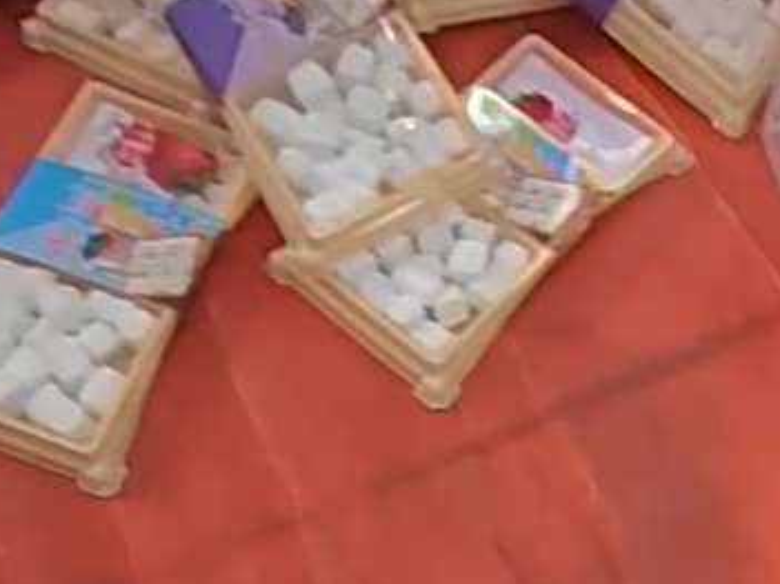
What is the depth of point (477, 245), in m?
0.454
